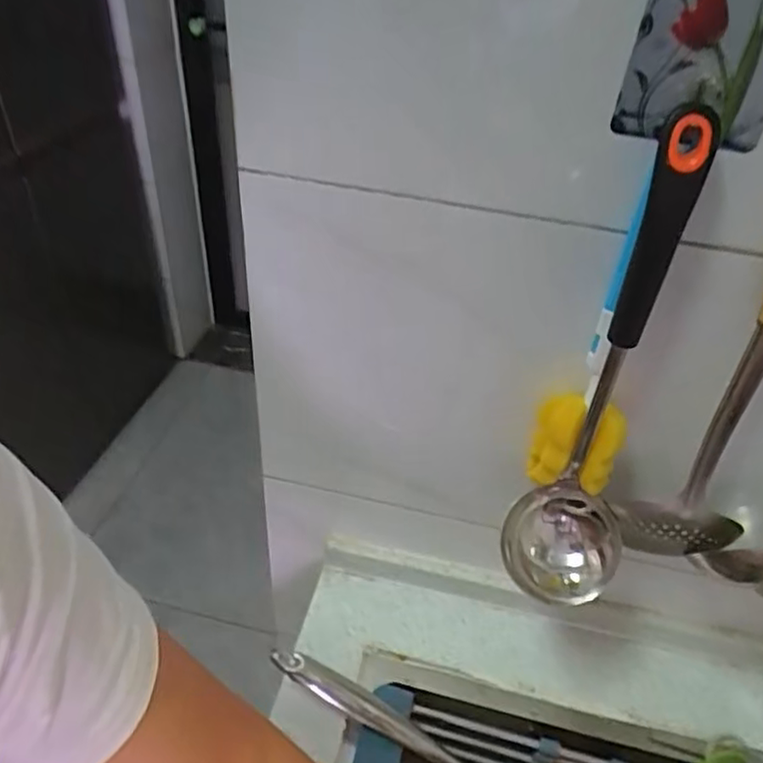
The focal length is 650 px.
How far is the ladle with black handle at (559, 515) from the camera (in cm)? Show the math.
Opposite edges: (685, 106), (565, 605)
True size: about 31.4 cm
Apparent size = sqrt((685 - 565)^2 + (605 - 106)^2) = 513 px
Depth = focal length * true size / apparent size = 650 * 31.4 / 513 = 39.8 cm
